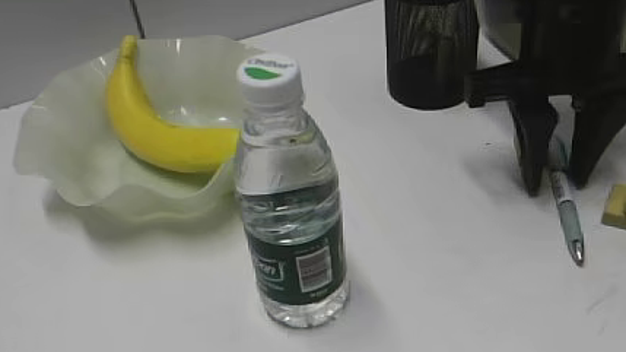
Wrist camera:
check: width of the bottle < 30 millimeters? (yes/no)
No

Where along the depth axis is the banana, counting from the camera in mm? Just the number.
536

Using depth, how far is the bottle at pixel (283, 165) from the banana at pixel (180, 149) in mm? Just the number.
193

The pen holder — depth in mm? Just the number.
559

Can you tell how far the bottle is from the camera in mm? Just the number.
370

